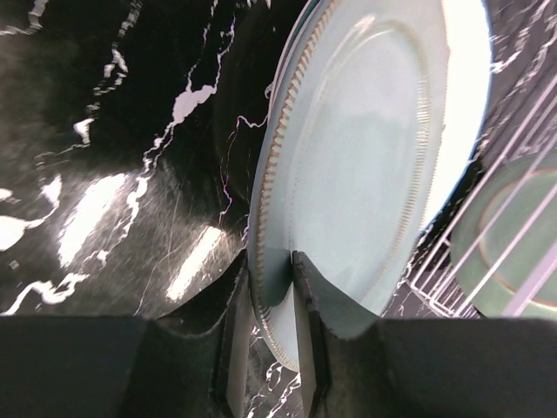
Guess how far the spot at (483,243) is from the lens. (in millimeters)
That's 331mm.
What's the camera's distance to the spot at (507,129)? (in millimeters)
About 380mm.
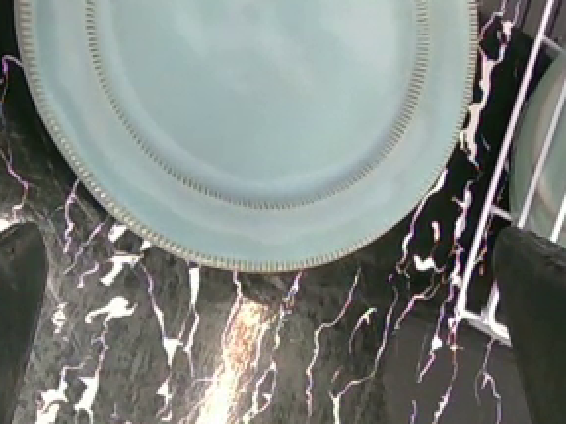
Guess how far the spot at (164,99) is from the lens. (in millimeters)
That's 322mm.
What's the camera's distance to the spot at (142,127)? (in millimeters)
About 315mm.
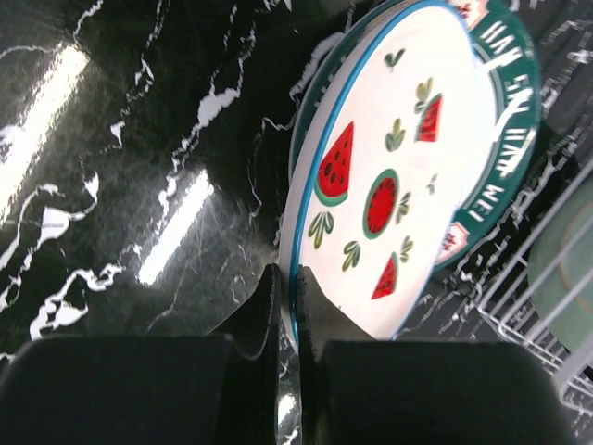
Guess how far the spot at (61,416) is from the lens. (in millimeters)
That's 30mm.
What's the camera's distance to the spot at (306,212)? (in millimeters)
About 123mm.
